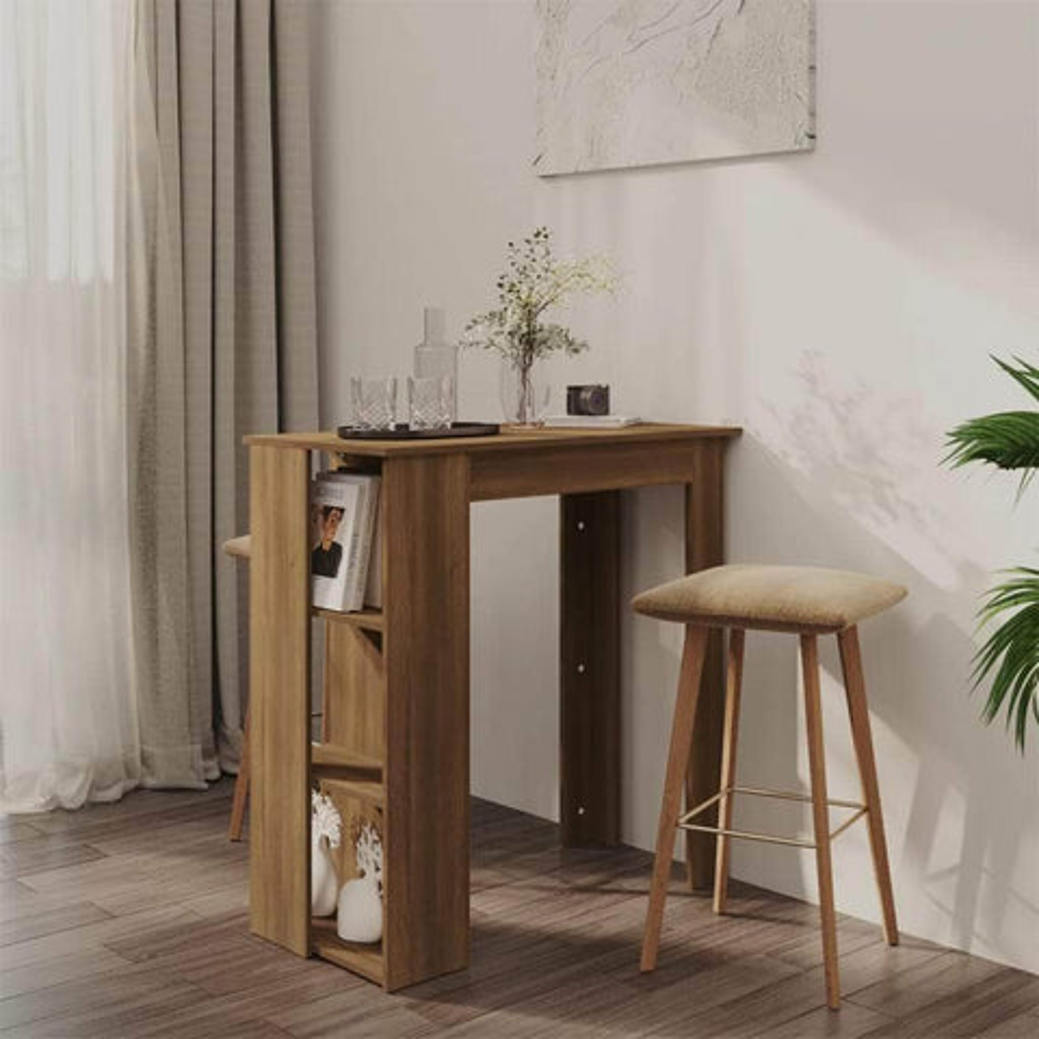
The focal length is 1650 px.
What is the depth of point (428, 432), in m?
2.898
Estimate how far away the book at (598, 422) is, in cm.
326.0
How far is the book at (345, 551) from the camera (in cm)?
281.4
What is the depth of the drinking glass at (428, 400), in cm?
295.7
